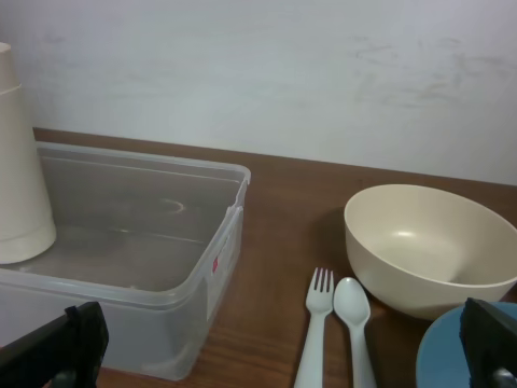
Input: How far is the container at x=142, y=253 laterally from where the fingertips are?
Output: left by 146 mm
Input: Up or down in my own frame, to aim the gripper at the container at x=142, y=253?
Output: down
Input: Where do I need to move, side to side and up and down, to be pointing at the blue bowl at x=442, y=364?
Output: right by 109 mm, down by 125 mm
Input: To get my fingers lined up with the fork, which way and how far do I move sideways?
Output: right by 41 mm
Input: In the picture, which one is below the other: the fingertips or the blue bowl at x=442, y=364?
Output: the blue bowl at x=442, y=364
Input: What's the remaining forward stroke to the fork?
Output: 188 mm
